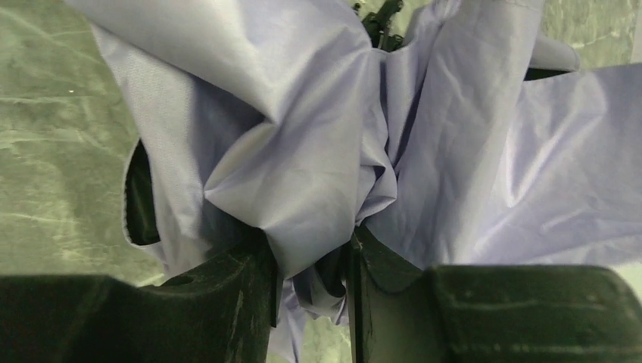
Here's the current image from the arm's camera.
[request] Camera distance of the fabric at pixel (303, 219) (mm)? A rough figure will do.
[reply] Depth: 94 mm.
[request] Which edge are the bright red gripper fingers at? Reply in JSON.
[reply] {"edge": "bottom", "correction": "The gripper fingers are black, not bright red."}
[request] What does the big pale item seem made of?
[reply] Thin, smooth woven fabric
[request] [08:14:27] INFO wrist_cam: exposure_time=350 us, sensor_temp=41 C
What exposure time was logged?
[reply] The logged exposure time was 350 us.
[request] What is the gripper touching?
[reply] The gripper's fingers are at a bunched-up fold of lavender material and seem to be touching it.
